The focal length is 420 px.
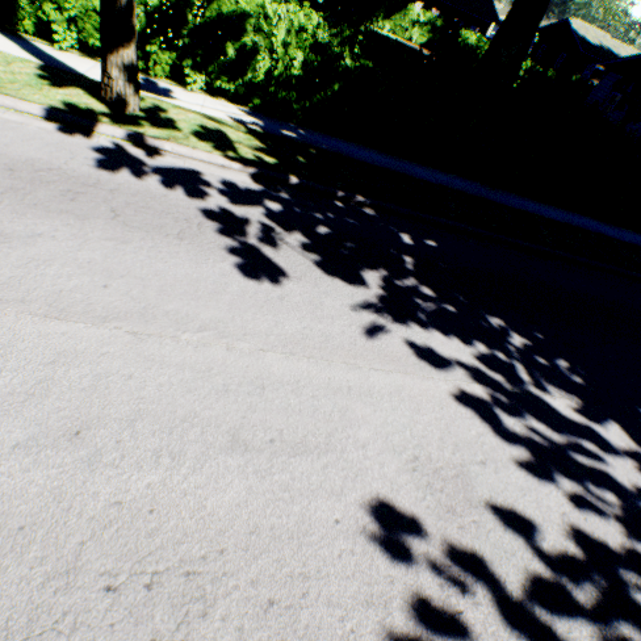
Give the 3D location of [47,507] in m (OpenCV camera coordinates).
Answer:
(-1.87, 1.29, 2.85)

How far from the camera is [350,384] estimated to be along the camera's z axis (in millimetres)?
4631

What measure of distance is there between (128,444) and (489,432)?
148 inches

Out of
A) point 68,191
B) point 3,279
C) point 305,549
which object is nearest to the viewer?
point 305,549

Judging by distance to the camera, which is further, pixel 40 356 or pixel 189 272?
pixel 189 272

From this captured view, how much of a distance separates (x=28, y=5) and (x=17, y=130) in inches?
175

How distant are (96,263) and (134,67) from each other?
455 cm

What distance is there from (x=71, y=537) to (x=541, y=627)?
3638mm

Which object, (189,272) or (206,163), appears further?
(206,163)

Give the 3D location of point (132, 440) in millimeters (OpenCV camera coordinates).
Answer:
(-1531, 980, 3378)

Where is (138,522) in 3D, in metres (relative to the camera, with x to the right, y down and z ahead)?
(-1.30, 1.45, 2.96)

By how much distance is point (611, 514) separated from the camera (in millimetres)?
4466

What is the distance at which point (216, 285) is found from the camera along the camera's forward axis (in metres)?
5.12

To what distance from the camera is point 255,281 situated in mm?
5433

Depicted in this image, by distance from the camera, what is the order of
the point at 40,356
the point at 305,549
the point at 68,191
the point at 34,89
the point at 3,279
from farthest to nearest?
the point at 34,89
the point at 68,191
the point at 3,279
the point at 40,356
the point at 305,549

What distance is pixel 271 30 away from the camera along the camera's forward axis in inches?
389

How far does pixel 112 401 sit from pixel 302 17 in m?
9.20

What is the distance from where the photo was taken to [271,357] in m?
4.54

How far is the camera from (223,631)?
267cm

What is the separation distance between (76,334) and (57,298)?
1.74 feet

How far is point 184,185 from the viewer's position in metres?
6.65

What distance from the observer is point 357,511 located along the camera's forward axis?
3.57 meters

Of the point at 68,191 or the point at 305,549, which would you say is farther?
the point at 68,191
